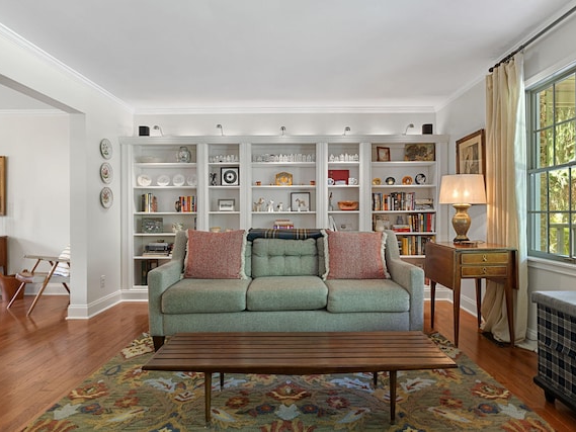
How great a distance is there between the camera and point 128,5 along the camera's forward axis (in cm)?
266

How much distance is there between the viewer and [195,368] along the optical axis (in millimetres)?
1822

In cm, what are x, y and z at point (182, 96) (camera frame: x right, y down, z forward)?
(-129, -146, 476)

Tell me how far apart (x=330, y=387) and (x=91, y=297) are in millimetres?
3047

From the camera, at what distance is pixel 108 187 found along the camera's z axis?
4.62 m

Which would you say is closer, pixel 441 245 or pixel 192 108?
pixel 441 245

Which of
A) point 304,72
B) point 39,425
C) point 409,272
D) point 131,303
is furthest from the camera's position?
point 131,303

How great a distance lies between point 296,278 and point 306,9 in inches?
82.9

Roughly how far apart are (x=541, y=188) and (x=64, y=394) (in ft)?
12.4

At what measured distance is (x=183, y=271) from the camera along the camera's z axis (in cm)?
346

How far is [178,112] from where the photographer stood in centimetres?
526

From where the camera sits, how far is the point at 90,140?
14.0 ft

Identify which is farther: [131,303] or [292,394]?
[131,303]

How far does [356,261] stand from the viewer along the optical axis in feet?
11.1

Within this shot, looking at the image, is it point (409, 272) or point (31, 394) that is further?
point (409, 272)

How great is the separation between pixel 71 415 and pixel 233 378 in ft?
3.01

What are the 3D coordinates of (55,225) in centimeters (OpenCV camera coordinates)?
(-318, 12, 533)

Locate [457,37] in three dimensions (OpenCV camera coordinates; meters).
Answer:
(1.39, -1.46, 3.15)

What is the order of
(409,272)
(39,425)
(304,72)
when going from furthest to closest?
(304,72), (409,272), (39,425)

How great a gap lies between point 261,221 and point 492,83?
306cm

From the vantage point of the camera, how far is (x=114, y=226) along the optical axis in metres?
4.79

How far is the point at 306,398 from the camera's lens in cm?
226

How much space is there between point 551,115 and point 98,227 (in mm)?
4551
